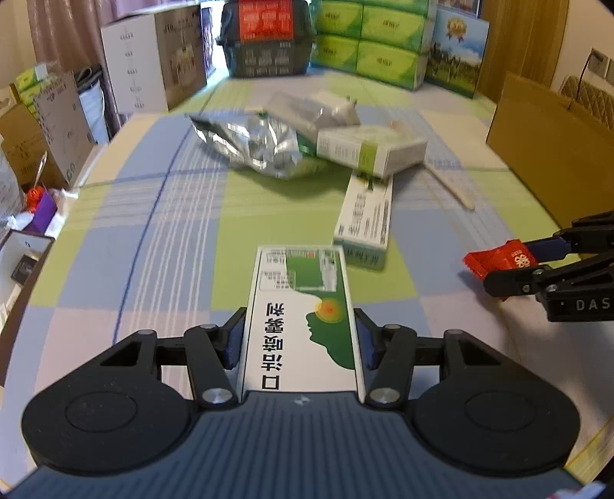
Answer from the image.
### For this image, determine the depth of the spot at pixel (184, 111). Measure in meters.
The camera is 0.409 meters from the spot at pixel (184, 111).

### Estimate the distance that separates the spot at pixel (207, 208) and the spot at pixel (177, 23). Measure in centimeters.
I'd say 35.0 centimeters.

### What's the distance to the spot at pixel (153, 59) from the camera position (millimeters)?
Depth: 334 millimeters.

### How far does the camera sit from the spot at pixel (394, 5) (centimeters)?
Looks like 38.4 centimeters.

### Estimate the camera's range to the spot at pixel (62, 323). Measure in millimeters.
Approximately 168 millimeters.

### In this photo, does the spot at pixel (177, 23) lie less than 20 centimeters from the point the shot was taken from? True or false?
false

